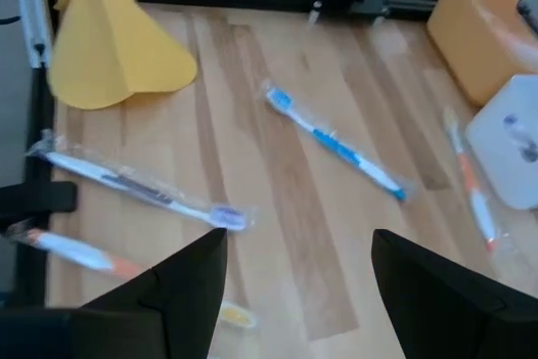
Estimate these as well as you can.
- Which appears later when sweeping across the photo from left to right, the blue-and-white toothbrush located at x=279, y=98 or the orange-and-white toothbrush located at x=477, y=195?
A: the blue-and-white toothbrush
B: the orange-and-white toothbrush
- B
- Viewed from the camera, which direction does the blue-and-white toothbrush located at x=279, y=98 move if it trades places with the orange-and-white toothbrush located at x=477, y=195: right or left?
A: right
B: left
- A
